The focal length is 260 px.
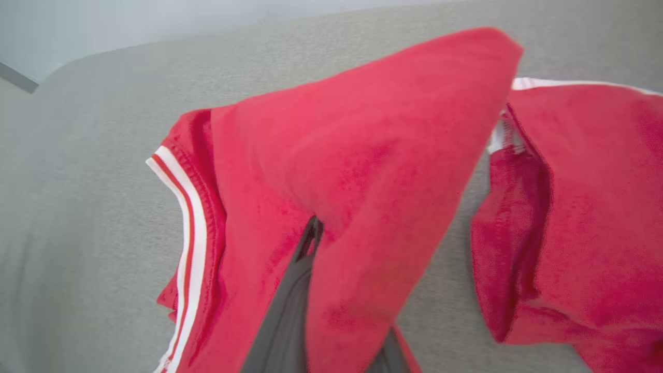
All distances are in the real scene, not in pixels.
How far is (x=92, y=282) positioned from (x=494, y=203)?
1.140 feet

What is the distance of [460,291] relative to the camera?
0.506 feet

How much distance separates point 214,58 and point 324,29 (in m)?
0.14

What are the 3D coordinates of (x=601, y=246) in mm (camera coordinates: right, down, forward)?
(124, 26, 111)

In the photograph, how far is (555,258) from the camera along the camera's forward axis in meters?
0.12

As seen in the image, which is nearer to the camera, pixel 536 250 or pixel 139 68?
pixel 536 250

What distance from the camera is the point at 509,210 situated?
13.7 cm

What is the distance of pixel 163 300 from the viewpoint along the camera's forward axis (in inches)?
7.84

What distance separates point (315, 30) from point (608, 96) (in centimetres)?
25.9

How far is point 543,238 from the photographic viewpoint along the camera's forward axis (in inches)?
4.64

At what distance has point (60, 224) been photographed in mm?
272

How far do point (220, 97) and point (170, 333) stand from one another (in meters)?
0.22

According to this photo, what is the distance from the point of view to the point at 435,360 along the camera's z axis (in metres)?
0.15

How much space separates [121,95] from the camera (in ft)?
1.07

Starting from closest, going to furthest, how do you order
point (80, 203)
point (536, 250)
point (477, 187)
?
point (536, 250)
point (477, 187)
point (80, 203)

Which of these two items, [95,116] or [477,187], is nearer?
[477,187]

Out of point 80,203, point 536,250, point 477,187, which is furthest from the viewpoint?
point 80,203

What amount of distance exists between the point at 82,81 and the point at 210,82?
29.8 cm

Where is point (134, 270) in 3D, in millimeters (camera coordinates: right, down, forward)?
(-177, 72, 222)

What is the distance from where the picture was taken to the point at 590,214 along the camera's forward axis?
0.11 m

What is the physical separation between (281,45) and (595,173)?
289 millimetres

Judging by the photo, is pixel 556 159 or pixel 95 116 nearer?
pixel 556 159

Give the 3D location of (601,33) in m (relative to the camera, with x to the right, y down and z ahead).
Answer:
(0.231, -0.133, 0.199)
